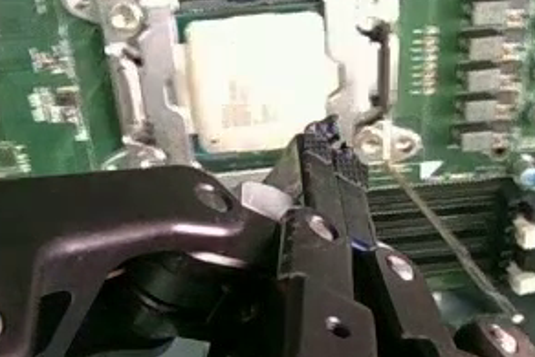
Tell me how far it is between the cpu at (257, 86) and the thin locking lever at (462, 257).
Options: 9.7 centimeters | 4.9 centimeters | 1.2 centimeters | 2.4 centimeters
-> 9.7 centimeters
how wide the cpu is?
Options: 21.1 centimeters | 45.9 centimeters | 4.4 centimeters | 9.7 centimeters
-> 4.4 centimeters
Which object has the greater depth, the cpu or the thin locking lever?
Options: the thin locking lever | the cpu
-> the thin locking lever
